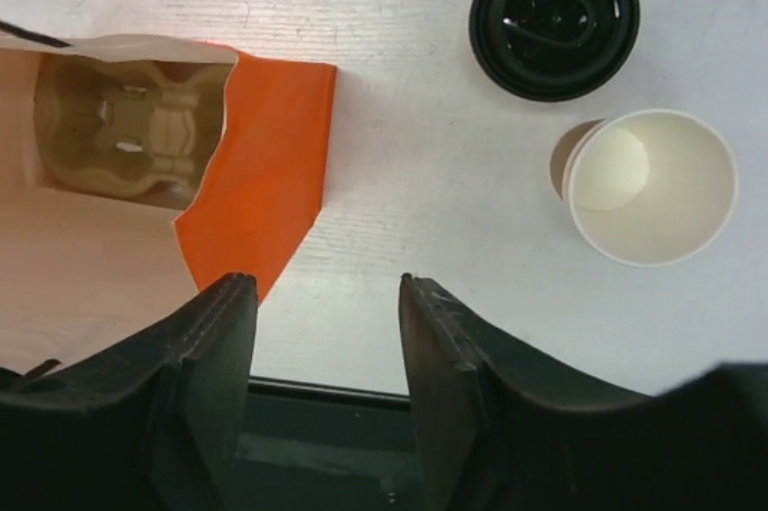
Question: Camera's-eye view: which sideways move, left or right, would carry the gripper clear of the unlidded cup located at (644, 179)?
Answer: Left.

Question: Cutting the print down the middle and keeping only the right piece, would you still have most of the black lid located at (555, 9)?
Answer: Yes.

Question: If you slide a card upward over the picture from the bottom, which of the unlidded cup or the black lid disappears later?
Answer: The black lid.

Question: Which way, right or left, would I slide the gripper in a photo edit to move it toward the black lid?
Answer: Right.

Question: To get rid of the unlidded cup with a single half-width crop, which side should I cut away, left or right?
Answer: Right.

